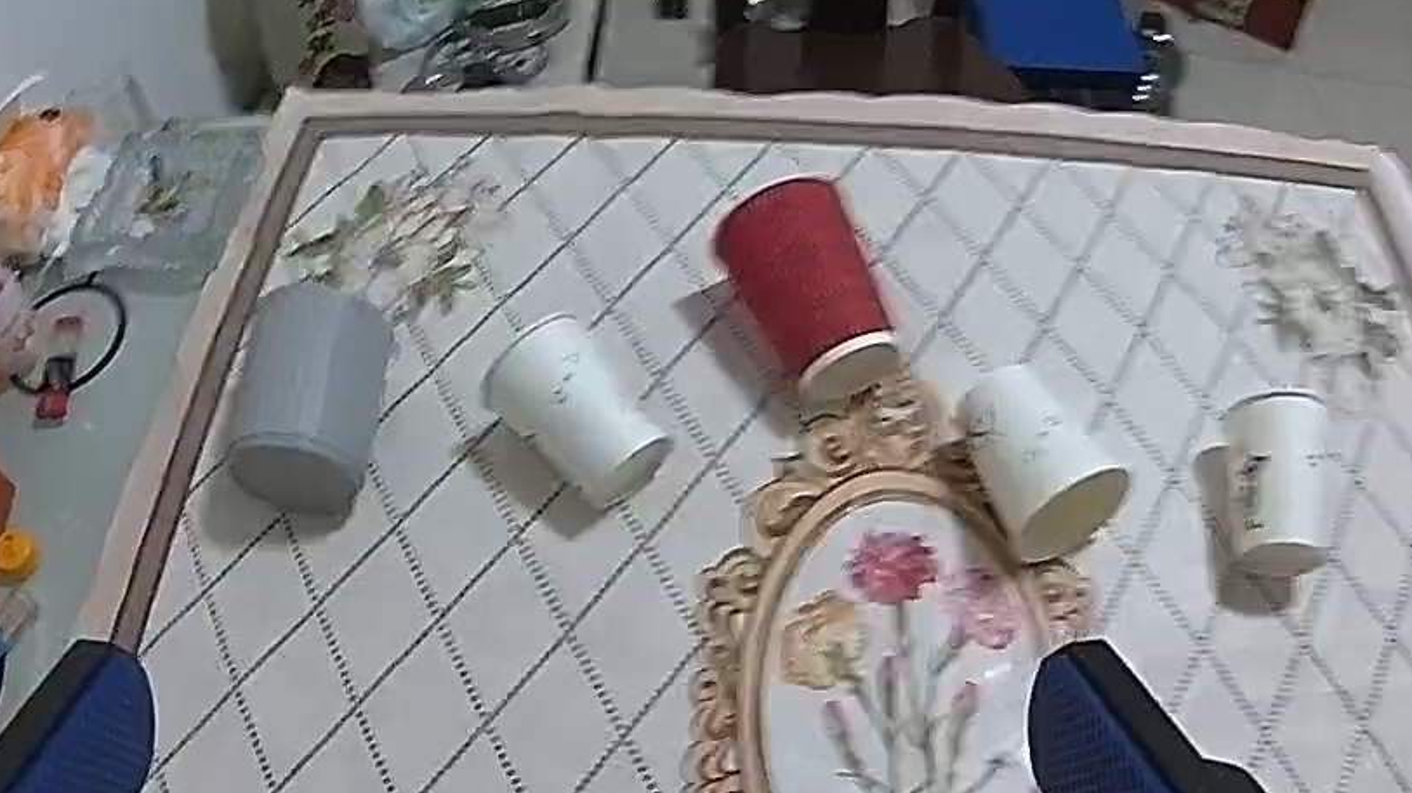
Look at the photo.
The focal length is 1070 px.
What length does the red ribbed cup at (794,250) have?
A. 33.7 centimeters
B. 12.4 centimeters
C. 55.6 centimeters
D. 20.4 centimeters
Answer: B
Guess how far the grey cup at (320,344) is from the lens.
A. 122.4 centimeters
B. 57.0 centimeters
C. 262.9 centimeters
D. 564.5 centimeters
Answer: B
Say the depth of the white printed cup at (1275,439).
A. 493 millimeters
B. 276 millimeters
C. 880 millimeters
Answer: A
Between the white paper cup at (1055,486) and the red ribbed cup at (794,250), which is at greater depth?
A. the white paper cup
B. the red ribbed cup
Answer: B
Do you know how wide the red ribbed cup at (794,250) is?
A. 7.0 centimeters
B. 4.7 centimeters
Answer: A
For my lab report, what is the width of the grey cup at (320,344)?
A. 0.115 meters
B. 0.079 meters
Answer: B
